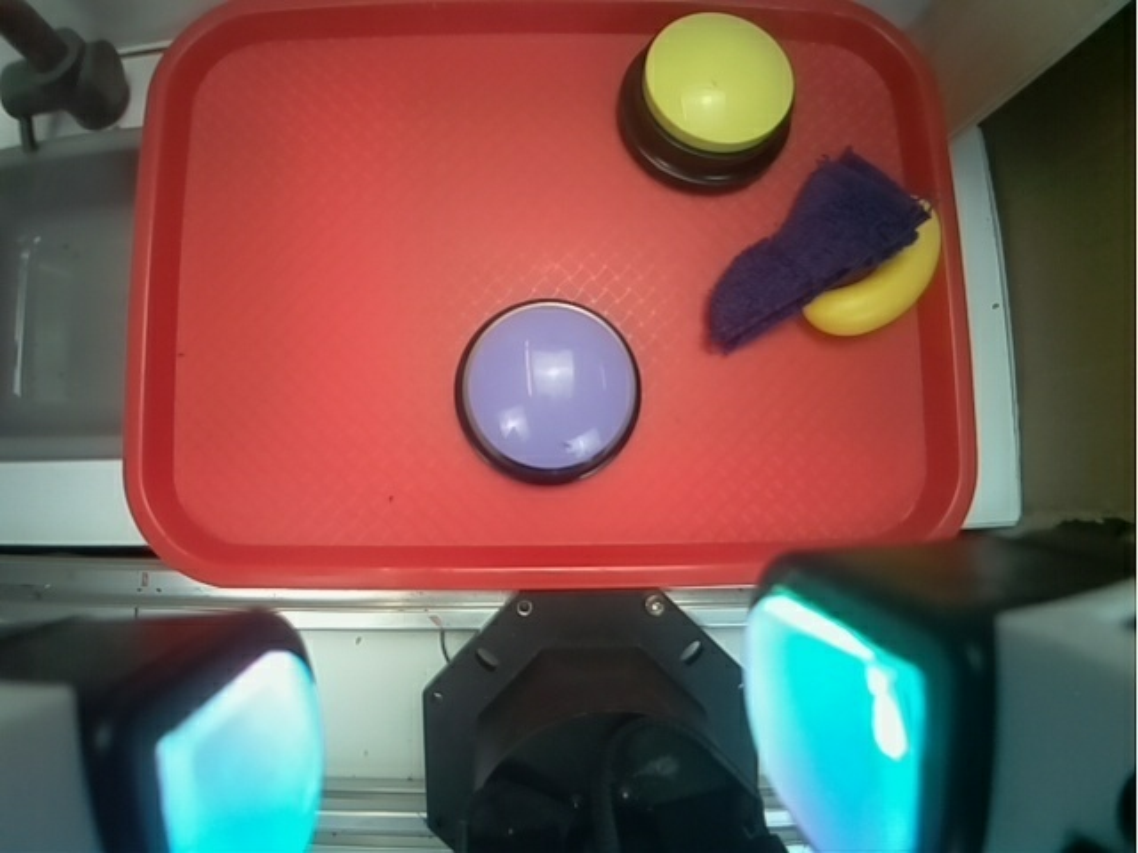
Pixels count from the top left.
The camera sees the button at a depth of 25.4 centimeters.
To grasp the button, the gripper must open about 8.0 centimeters.
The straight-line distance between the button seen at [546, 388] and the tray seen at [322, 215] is 14.8 centimeters.
